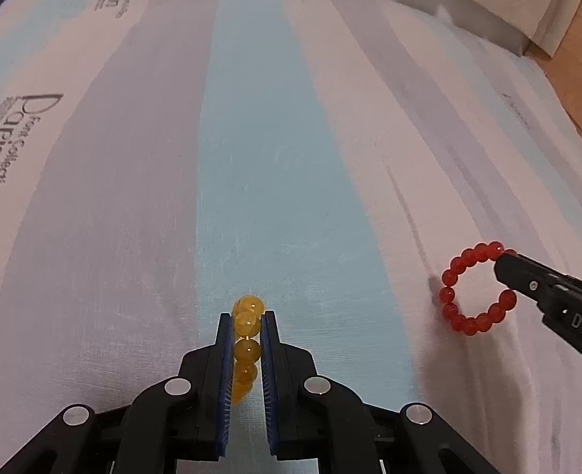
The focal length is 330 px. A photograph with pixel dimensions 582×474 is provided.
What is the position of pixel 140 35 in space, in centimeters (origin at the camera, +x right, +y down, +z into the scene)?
(-24.1, -34.8, 43.8)

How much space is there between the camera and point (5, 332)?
148 mm

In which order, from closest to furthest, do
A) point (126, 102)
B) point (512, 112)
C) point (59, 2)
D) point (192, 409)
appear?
point (192, 409) < point (126, 102) < point (59, 2) < point (512, 112)

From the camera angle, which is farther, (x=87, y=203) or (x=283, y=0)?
(x=283, y=0)

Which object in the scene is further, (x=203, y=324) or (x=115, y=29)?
(x=115, y=29)

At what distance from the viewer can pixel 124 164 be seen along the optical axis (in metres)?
0.26

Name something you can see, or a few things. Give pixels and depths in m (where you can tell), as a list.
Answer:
- yellow bead bracelet [247,318]
- red bracelet [475,289]
- striped bedsheet [275,153]: 0.318 m

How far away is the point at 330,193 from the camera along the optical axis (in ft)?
0.99

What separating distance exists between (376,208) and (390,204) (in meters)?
0.02

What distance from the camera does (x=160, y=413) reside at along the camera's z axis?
5.9 centimetres

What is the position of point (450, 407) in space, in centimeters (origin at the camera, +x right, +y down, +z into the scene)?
(12.6, 12.6, 20.4)

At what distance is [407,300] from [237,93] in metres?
0.30

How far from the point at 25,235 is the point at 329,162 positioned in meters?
0.29

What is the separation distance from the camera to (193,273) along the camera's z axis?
21.9cm

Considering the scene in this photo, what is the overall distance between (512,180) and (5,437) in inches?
25.93

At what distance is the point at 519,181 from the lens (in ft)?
1.47

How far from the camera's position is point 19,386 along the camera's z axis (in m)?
0.13

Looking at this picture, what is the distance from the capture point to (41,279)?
17.9cm
